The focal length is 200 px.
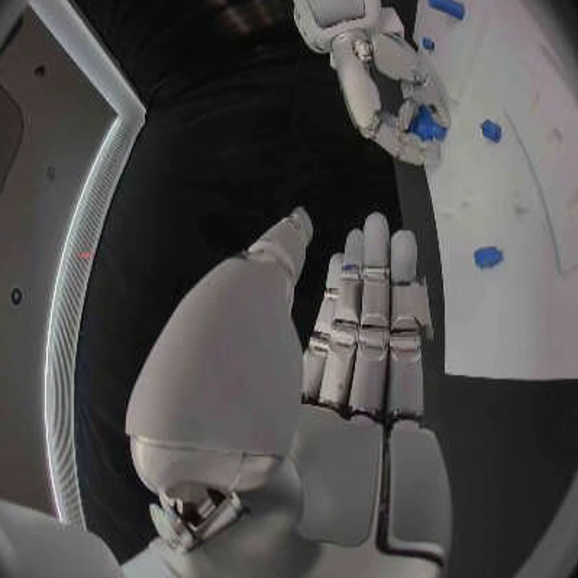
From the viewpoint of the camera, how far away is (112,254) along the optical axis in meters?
0.903

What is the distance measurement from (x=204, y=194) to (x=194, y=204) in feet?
0.209

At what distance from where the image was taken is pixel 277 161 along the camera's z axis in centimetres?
82.6

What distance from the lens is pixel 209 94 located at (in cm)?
107.7

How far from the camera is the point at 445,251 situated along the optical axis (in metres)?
0.196

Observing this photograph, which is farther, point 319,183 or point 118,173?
point 118,173

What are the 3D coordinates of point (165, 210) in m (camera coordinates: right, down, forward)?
(-0.649, -0.335, 0.884)

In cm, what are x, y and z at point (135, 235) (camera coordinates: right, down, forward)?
(-86.9, -24.7, 89.1)

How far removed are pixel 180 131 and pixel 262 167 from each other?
29.78 inches

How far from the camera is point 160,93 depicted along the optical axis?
1112 millimetres

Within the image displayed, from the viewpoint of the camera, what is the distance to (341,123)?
81.6 centimetres

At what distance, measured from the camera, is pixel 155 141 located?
1.075 meters

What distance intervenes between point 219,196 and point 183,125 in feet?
2.334

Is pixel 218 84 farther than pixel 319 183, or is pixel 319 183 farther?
pixel 218 84

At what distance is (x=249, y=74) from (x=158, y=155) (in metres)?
0.781

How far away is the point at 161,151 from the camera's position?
3.360 ft

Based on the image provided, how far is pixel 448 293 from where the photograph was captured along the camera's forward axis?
0.191 meters

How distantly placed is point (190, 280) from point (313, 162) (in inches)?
26.31

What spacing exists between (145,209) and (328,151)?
1.024 meters

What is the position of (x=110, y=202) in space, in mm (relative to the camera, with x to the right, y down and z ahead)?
(-1276, -508, 1001)
